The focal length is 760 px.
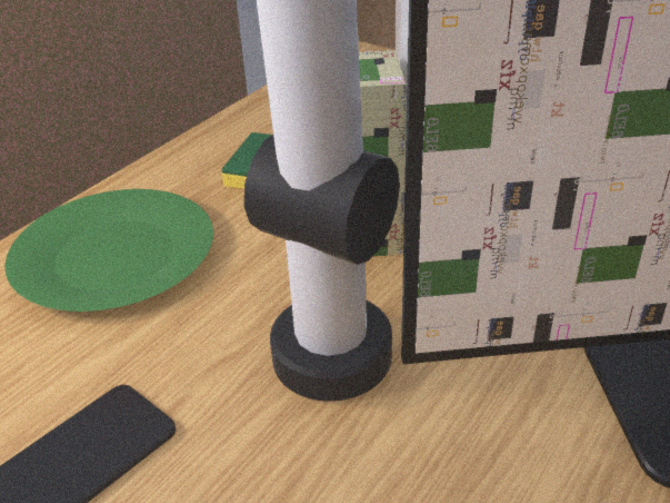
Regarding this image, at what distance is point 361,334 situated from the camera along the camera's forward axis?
62.5 cm

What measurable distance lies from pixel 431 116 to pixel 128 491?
0.355 metres

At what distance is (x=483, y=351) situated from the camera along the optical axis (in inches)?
21.67

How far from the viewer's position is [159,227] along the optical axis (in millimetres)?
826

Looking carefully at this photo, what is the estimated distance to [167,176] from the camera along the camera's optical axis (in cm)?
91.8

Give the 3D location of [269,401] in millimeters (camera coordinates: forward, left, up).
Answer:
(628, 54, -124)

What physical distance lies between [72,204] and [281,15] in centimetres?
48.4

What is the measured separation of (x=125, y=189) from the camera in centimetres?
86.4

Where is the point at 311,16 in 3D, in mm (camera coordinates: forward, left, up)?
(443, 14, 137)

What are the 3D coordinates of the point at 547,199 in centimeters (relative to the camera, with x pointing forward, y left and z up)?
(47.2, -13.4, 3.3)

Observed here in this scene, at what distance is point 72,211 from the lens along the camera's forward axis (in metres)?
0.838

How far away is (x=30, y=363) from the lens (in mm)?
675

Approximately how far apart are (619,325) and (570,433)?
10.1 centimetres

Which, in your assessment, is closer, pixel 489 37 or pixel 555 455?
pixel 489 37

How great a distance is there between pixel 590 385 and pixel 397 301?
0.632 feet

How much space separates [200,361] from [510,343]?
0.906 ft

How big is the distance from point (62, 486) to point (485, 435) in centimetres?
32.0

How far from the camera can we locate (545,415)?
60.3 cm

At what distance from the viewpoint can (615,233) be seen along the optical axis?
0.493 m
